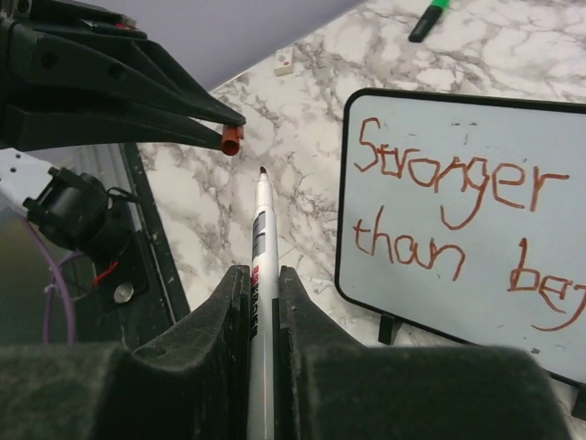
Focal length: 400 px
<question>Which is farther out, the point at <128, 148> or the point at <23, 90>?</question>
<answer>The point at <128, 148></answer>
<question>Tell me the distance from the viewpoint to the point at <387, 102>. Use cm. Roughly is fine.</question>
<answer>32 centimetres</answer>
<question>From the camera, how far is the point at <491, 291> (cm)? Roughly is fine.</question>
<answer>33 centimetres</answer>
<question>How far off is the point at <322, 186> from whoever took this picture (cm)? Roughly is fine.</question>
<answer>53 centimetres</answer>
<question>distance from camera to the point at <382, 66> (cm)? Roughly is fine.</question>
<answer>63 centimetres</answer>
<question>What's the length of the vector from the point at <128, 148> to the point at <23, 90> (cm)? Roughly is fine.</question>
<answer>56 centimetres</answer>
